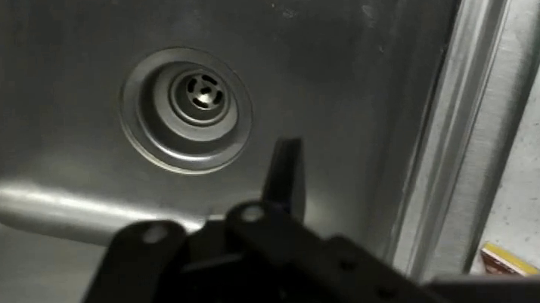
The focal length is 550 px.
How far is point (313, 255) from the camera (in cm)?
9.5
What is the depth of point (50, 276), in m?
0.453
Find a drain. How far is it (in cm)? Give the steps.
Location: (187, 109)
Endpoints: (121, 110), (250, 110)
Span in the image = 250 - 121 = 129 px
Physical span: about 11.5 cm
Depth = focal length * physical span / span in the image = 550 * 11.5 / 129 = 49.0 cm
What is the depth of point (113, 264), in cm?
9.8
